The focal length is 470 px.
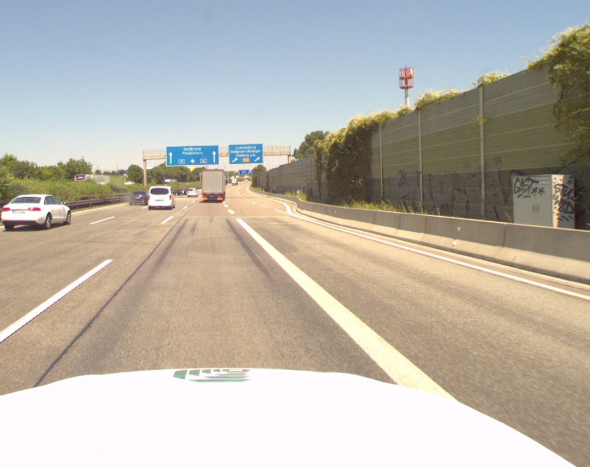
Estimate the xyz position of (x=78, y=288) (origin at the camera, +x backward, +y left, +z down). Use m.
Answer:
(-7.12, 3.47, 0.89)

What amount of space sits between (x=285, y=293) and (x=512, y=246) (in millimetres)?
5877

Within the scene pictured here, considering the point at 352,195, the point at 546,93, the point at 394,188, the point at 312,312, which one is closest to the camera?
the point at 312,312

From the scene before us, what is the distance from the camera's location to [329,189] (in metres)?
31.1

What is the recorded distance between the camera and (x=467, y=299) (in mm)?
7170

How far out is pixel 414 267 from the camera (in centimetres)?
1003

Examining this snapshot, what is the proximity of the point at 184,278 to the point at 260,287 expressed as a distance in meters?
1.45

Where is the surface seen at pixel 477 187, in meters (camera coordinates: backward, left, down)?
(-15.75, -5.38, -1.47)

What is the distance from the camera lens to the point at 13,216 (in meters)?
15.1

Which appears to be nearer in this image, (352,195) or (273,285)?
(273,285)

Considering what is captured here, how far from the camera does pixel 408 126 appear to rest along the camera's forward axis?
65.5 feet

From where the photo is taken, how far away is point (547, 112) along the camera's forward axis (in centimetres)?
1258

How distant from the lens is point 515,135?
13831 mm

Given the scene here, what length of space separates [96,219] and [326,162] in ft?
45.2

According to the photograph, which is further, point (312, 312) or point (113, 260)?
point (113, 260)

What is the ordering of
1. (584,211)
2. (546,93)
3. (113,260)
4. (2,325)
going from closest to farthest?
(2,325), (113,260), (584,211), (546,93)

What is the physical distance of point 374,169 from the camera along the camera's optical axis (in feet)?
79.0

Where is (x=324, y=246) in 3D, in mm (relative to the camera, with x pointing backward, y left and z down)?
(-13516, -682, 317)

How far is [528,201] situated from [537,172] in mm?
1178

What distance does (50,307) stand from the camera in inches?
230

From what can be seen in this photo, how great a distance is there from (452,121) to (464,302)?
11.1 m

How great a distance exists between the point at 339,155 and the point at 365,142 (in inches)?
103

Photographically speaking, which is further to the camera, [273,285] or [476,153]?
[476,153]
